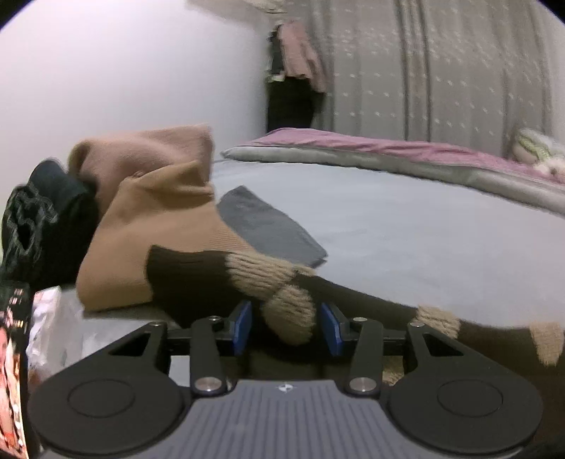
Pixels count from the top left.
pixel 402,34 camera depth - 152.1 centimetres
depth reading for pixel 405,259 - 32.2 centimetres
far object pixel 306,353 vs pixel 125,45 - Pixel 125,45
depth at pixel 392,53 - 164.9 centimetres
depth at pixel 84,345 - 19.3 centimetres
